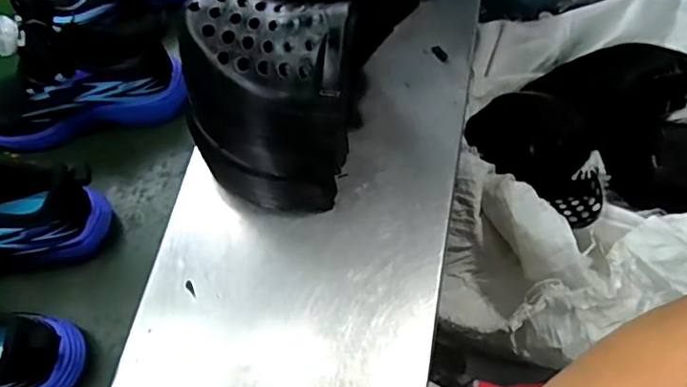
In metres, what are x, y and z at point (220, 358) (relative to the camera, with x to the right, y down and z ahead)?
(-0.096, 0.129, 0.432)

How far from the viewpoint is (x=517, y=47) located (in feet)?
2.633

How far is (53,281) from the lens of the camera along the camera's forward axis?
495mm

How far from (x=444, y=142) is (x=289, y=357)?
9.46 inches

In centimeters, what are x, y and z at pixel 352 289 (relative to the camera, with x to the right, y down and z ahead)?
(0.7, 7.9, 46.0)

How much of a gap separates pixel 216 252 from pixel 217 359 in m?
0.091

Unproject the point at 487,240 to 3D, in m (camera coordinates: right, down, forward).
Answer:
(0.182, 0.060, 0.713)

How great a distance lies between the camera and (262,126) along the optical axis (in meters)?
0.421

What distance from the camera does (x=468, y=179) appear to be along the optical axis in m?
0.711

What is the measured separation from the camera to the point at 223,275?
1.527ft

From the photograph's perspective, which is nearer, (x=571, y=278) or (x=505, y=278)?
(x=571, y=278)

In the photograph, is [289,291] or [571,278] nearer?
[289,291]

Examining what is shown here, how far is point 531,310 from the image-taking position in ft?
2.046

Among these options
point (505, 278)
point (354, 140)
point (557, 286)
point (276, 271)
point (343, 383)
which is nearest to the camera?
point (343, 383)

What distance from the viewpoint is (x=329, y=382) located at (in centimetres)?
42.2

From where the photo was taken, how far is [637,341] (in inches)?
10.00

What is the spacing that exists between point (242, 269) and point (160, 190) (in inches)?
5.01

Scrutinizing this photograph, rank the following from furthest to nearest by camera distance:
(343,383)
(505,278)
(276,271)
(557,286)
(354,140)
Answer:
(505,278)
(557,286)
(354,140)
(276,271)
(343,383)

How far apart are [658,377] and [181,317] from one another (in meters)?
0.338

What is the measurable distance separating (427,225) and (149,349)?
9.78 inches

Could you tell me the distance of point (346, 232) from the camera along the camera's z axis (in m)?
0.483

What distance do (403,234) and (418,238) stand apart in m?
0.013

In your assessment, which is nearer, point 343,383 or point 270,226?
point 343,383
